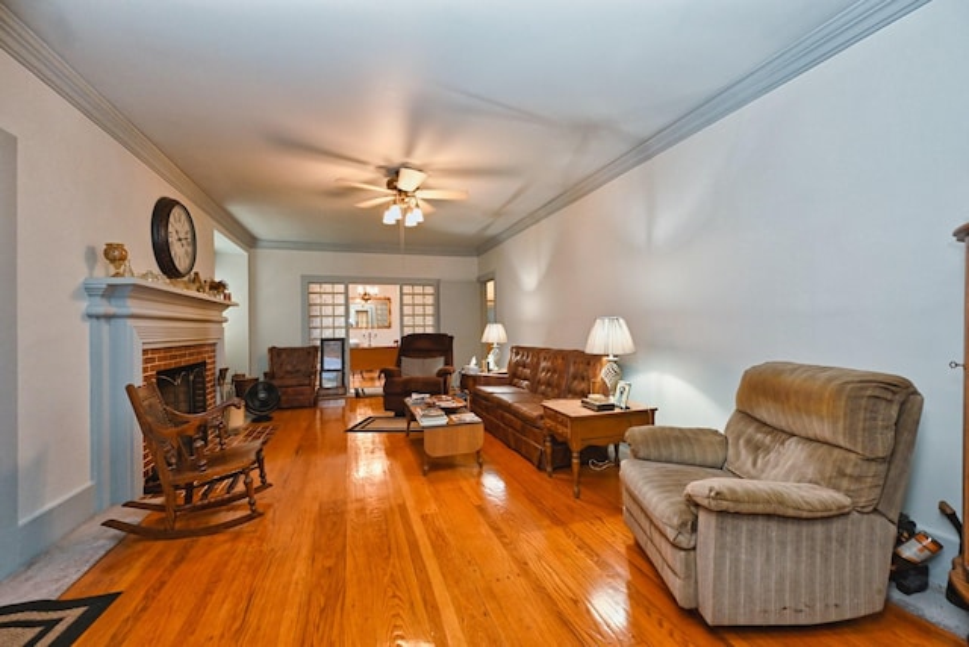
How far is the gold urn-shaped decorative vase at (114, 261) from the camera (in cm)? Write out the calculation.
Edges: (116, 242), (116, 276)
Physical span ≈ 22.5 cm
Apparent span = 276 - 242 = 34 px
Focal length ≈ 410 px
Distance = focal length * physical span / apparent span = 410 * 22.5 / 34 = 271.3 cm
